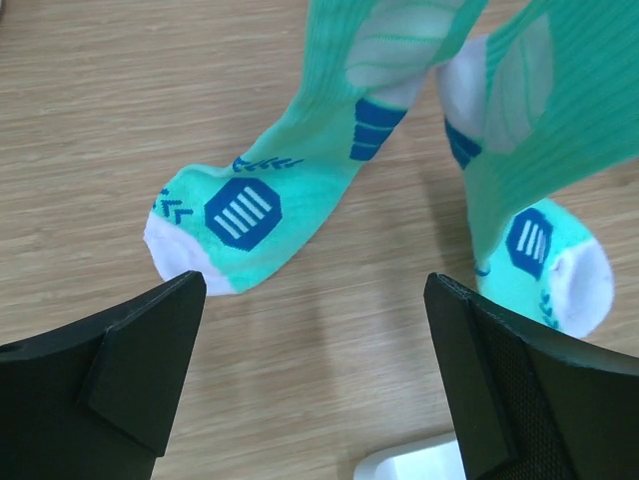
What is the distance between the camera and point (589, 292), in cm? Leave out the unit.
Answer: 26.7
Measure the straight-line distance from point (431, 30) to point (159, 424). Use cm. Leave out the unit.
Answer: 17.2
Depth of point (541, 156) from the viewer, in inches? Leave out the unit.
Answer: 5.7
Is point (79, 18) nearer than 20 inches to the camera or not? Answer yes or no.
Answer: Yes
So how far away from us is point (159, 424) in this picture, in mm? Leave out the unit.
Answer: 111
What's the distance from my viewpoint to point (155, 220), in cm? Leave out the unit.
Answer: 24.4
